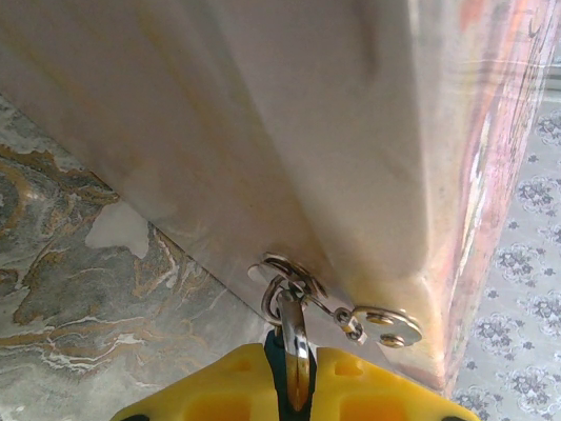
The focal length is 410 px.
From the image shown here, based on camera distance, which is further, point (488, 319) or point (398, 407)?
point (488, 319)

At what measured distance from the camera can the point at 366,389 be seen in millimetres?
70

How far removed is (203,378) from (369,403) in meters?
0.030

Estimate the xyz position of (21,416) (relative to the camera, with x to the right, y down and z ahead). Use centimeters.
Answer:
(-6.5, 5.2, 10.3)

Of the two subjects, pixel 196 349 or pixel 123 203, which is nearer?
pixel 123 203

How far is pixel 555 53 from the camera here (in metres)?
0.623

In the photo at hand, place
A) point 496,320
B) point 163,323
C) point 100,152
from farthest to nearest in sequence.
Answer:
point 496,320, point 163,323, point 100,152

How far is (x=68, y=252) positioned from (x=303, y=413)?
0.070m

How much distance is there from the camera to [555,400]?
0.571 m

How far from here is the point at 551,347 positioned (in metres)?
0.590

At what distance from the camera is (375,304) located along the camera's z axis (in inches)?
3.17

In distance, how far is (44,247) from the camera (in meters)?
0.098

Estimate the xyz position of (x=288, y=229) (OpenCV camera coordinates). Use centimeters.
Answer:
(0.2, 0.4, 7.8)

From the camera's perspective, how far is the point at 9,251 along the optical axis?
0.092m

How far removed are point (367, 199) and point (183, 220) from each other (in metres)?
0.061

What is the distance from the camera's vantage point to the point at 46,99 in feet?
0.258

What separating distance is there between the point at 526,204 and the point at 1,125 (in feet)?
2.393

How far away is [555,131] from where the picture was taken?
664mm

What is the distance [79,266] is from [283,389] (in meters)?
0.064

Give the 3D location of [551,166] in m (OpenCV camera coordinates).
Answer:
(0.437, -0.070, 0.654)

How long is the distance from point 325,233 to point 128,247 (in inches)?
2.81

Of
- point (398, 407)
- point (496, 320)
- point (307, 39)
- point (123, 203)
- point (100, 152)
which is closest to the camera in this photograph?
point (307, 39)

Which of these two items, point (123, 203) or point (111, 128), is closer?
point (111, 128)
